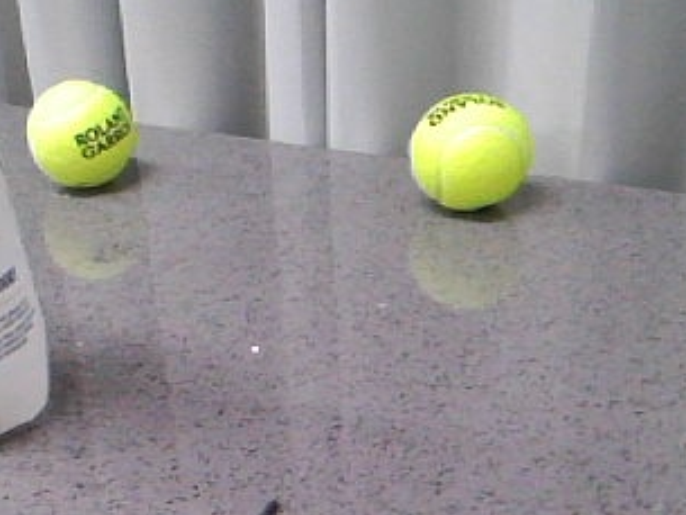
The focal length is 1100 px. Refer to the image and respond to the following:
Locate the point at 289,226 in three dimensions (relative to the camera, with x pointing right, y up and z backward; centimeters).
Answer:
(-3.2, 1.8, -64.8)

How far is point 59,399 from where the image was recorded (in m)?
0.48

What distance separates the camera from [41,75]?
2.813 ft

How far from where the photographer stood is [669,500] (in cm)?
41.4

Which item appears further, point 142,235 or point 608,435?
point 142,235

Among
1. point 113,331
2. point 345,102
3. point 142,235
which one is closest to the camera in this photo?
point 113,331

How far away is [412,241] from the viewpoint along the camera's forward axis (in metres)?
0.62

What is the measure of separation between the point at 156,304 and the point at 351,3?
26.8cm

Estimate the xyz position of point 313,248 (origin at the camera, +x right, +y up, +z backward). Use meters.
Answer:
(-0.016, 0.005, -0.619)

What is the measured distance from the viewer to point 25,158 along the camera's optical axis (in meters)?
0.75

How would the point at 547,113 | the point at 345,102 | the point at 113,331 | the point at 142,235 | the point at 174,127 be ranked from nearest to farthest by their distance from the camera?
the point at 113,331 → the point at 142,235 → the point at 547,113 → the point at 345,102 → the point at 174,127

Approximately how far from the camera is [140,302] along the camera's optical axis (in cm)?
56.2

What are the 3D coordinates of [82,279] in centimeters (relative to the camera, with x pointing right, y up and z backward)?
(-14.0, -1.2, -58.7)

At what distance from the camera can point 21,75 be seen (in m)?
0.88

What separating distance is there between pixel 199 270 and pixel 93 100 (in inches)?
6.43

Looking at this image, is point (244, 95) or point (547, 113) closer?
point (547, 113)

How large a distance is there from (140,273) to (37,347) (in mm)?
150

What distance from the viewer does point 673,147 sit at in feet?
2.30

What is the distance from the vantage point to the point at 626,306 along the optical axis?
0.55 m

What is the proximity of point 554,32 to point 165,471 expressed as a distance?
0.38 metres

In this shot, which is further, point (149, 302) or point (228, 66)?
point (228, 66)

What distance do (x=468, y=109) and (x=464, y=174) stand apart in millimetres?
38

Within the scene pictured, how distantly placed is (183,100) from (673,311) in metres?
0.41
